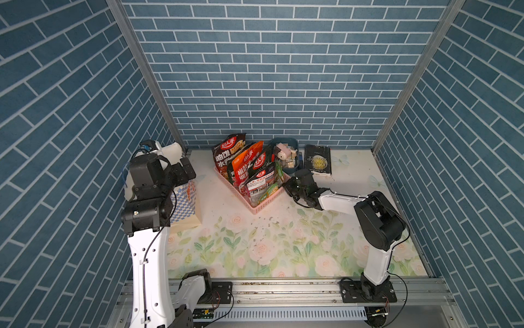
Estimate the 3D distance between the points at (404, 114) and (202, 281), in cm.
115.7
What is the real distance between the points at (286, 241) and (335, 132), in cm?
68.6
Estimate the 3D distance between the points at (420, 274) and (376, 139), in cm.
73.0
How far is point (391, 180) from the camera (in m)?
1.134
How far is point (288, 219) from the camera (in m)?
0.947
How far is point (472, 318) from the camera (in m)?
1.316
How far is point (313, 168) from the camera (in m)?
1.128
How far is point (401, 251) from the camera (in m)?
0.859
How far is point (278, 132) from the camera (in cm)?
118.2
